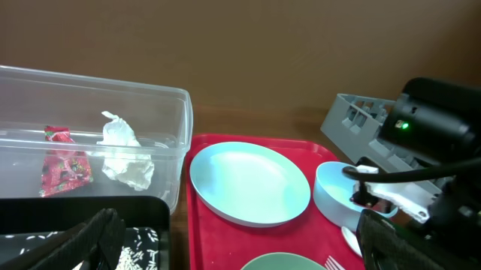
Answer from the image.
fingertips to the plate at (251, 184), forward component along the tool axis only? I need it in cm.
24.0 centimetres more.

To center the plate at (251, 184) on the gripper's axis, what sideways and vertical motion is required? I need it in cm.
Move 1.6 centimetres right and 16.6 centimetres down.

